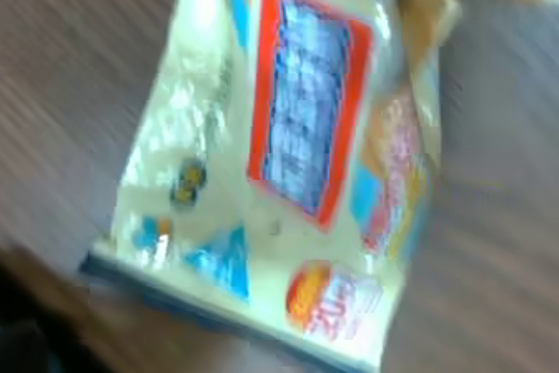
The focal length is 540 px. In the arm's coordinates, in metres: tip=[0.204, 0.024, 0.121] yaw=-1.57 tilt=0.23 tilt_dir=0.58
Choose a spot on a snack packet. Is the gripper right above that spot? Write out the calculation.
Snack packet: pixel (303, 129)
Going straight down, the gripper lands at: (338, 187)
Gap right in the picture: about -0.012 m
Gap up in the picture: about 0.019 m
Picture right, in the arm's axes = (cos(yaw), sin(yaw)) = (cos(-1.57), sin(-1.57)) = (0.001, -1.000)
Picture up, in the arm's axes = (-sin(yaw), cos(yaw)) = (1.000, 0.001)
Move = gap right * picture right + gap up * picture up = -0.012 * (0.001, -1.000) + 0.019 * (1.000, 0.001) = (0.019, 0.012) m
New position = tip + move = (0.204, 0.024) + (0.019, 0.012) = (0.223, 0.036) m
Length of the move = sqrt(0.019^2 + 0.012^2) = 0.022 m
Lined up (within 0.02 m)? 0.022 >= 0.02, so no
